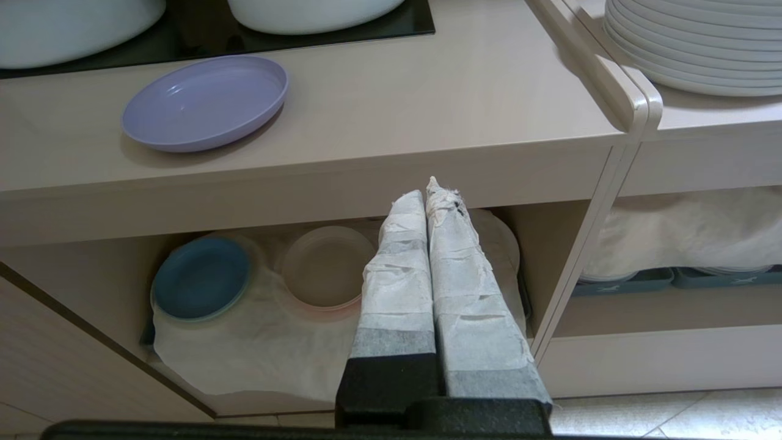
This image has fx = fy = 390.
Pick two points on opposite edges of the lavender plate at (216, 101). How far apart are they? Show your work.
Real size ≈ 19.1 cm
Opposite edges: (125, 132), (287, 78)
Apparent size = √((287 − 125)² + (132 − 78)²) = 171 px
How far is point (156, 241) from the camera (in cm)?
86.0
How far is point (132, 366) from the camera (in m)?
0.753
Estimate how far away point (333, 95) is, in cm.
47.7
